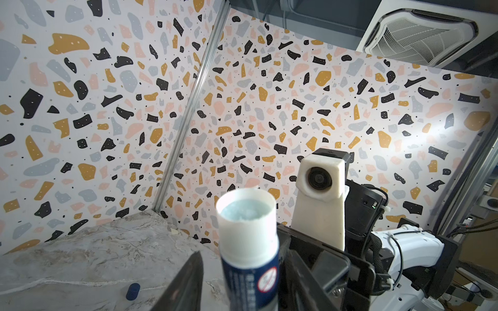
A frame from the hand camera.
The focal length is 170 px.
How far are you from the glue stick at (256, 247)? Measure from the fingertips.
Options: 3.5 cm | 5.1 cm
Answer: 3.5 cm
